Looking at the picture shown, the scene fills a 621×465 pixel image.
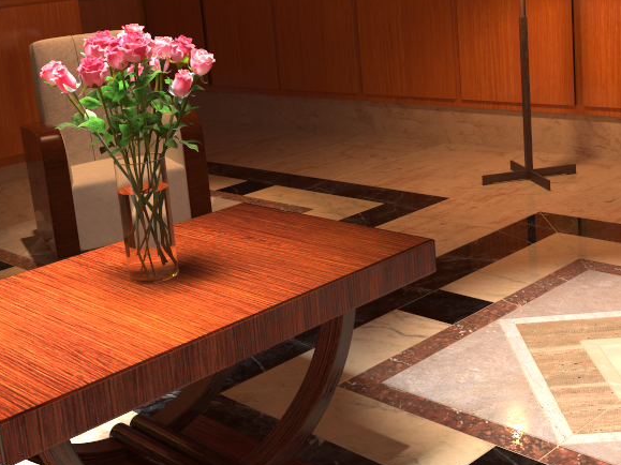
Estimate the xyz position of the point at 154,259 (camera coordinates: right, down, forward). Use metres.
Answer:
(-0.36, 0.06, 2.19)

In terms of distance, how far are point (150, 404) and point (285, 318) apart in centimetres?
95

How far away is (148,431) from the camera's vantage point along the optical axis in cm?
245

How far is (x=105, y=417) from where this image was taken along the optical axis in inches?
68.6

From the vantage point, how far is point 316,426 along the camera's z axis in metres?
2.61

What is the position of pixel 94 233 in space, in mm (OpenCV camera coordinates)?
(-956, 3, 4189)

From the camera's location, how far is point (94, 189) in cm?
415

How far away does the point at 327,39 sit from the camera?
20.9ft

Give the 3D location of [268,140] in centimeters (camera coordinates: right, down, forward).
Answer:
(-29, -63, 654)

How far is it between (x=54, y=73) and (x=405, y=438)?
4.22ft

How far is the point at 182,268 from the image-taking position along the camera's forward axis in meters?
2.30

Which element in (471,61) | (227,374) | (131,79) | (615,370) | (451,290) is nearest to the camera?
(131,79)

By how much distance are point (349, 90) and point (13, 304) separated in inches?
176

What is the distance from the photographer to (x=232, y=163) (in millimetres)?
5941

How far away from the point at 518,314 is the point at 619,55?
2262mm

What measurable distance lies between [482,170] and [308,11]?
1964 mm

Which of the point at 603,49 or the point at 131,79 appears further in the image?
the point at 603,49

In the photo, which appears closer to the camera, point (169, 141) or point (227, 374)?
point (169, 141)

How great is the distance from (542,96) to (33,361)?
4.08 m

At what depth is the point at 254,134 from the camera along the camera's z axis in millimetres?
6826

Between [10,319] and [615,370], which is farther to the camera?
[615,370]

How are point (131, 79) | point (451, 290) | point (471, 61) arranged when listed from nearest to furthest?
point (131, 79), point (451, 290), point (471, 61)

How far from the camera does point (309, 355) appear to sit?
3064mm
